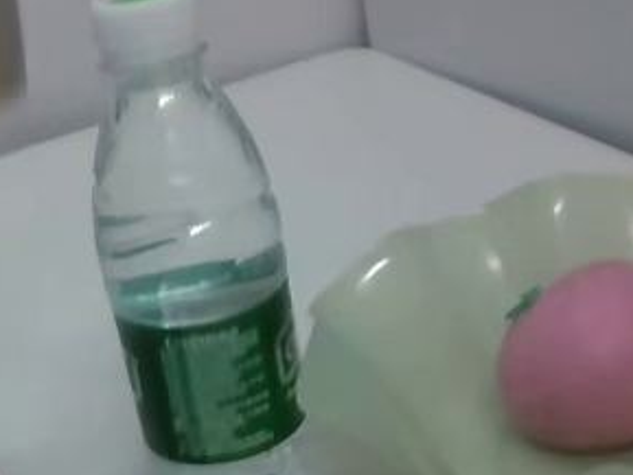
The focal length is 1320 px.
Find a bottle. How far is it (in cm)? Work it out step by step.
Pixel: (191, 250)
Edge pixels: (102, 265), (279, 238)
Size in pixels = sqrt((279 - 102)^2 + (265 - 238)^2) = 179 px
True size: about 5.7 cm
Depth = focal length * true size / size in pixels = 1320 * 5.7 / 179 = 42.0 cm
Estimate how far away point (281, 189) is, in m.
0.708
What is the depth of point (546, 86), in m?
0.718
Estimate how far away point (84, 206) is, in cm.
73.9
